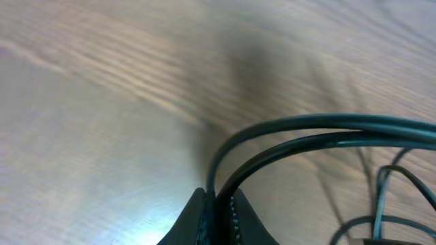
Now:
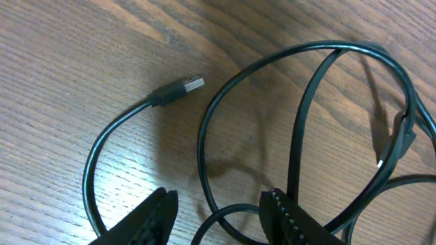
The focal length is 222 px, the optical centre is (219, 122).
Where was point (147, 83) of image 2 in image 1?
[195, 152]
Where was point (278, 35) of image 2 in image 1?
[275, 118]
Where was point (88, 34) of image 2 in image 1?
[162, 125]
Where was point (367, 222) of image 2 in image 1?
out of view
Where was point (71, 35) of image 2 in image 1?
[152, 127]
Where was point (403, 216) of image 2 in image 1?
out of view
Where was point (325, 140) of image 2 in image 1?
[317, 186]
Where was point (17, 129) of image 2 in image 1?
[119, 183]
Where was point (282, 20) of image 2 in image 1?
[276, 108]
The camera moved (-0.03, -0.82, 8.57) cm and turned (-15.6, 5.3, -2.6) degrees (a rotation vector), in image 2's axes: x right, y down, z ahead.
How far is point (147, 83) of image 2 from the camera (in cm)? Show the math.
In image 1: (195, 152)
Lens distortion: small
Without the rotation = (195, 152) rotated by (15.6, -5.3, 2.6) degrees = (174, 90)
Disparity in x = 174 - 147 = 27 px
Pixels from centre = 174 - 219 = -45 px
Depth = (focal length * move right - pixels from centre * move ahead) / disparity = (222 * (-0.03) - (-45) * 8.57) / 27 = (-6.66 - (-385.65)) / 27 = 378.99 / 27 = 14.0 cm
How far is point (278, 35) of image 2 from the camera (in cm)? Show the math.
In image 1: (275, 118)
Lens distortion: small
Without the rotation = (275, 118) rotated by (15.6, -5.3, 2.6) degrees = (257, 59)
Disparity in y = 59 - 35 = 24 px
Pixels from centre = 59 - 122 = -63 px
Depth = (focal length * move down - pixels from centre * move ahead) / disparity = (222 * (-0.82) - (-63) * 8.57) / 24 = (-182.04 - (-539.91)) / 24 = 357.87 / 24 = 14.9 cm
